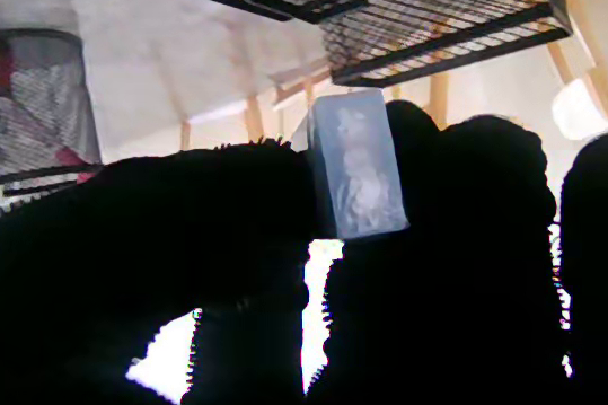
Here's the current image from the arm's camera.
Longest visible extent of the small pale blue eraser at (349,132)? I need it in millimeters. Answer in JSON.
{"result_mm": 22}
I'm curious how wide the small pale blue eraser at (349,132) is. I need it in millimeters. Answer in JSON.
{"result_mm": 12}
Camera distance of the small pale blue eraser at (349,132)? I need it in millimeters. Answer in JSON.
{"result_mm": 93}
